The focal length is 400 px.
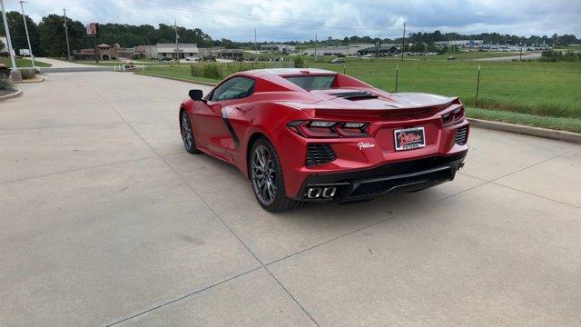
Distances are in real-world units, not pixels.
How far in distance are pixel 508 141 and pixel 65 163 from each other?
7.12 meters

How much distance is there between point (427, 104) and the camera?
360cm

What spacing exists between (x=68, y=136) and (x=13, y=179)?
9.26 feet

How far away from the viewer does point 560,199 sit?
4.21 meters

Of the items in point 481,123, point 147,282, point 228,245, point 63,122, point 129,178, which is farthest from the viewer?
point 63,122

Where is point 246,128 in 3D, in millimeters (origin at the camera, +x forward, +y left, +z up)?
(4133, 455, 361)

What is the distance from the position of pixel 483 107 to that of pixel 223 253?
32.3 feet

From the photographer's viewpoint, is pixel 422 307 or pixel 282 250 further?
pixel 282 250

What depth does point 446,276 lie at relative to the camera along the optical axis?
9.29 ft

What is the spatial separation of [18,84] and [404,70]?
102 feet

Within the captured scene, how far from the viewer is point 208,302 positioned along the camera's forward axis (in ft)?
8.50

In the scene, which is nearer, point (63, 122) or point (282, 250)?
point (282, 250)

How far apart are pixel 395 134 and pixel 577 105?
11.0 m

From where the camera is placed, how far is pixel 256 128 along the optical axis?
3881 millimetres

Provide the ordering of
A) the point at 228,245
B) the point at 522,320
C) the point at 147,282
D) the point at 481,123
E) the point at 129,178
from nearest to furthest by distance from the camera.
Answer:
the point at 522,320, the point at 147,282, the point at 228,245, the point at 129,178, the point at 481,123

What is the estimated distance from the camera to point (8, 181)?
16.6 ft

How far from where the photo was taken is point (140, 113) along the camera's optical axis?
10664 millimetres

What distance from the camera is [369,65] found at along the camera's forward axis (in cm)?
5088

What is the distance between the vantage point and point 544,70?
115 feet

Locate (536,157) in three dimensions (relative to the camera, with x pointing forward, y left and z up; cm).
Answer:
(579, -355, 9)

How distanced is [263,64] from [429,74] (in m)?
21.0

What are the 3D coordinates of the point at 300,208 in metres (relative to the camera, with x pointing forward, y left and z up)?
(4.06, -0.10, -0.46)

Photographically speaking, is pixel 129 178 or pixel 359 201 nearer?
pixel 359 201
